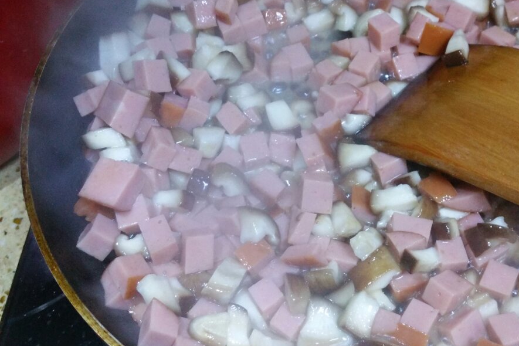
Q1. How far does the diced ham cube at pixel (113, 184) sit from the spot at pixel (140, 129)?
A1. 1.3 inches

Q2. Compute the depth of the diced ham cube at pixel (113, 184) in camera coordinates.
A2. 11.3 inches

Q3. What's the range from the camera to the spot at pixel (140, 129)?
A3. 12.3 inches

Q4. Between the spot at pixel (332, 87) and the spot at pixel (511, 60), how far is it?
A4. 2.6 inches

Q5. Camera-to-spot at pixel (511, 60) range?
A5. 12.3 inches

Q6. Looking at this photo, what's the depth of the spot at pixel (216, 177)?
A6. 11.9 inches

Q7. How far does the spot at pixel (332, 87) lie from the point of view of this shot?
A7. 12.5 inches

